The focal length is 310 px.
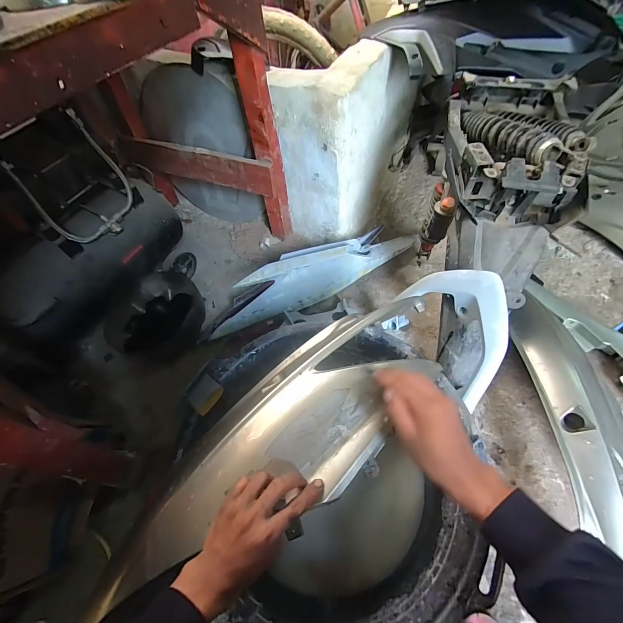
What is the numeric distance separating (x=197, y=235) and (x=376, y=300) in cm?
67.2

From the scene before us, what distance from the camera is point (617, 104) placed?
97.6 centimetres

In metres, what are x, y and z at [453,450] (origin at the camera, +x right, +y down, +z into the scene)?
(0.144, 0.141, 0.312)

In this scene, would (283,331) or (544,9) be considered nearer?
(283,331)

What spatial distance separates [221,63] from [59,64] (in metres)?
0.516

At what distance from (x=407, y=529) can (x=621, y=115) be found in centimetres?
130.9

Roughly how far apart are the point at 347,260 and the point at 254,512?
658 millimetres

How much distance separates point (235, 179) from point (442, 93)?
76.8 centimetres

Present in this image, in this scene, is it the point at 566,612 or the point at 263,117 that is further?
the point at 263,117

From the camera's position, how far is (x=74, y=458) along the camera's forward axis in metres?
0.503

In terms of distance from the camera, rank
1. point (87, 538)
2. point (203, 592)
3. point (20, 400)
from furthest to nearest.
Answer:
point (87, 538), point (20, 400), point (203, 592)

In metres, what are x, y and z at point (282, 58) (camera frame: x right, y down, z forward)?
(-0.131, -1.155, 1.406)

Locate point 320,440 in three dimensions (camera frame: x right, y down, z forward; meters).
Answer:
(0.012, 0.169, 0.403)

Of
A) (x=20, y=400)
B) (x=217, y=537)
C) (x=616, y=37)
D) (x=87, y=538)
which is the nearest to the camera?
(x=217, y=537)

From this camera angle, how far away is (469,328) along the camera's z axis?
0.676 m

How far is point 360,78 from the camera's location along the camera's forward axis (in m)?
0.677

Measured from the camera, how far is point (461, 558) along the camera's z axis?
0.398m

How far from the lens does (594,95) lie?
128.7 cm

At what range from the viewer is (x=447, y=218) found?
0.716 meters

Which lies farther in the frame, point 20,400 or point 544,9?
point 544,9

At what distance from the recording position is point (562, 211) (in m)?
0.554

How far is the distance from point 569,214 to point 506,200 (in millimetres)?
101

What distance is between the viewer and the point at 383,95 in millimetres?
833
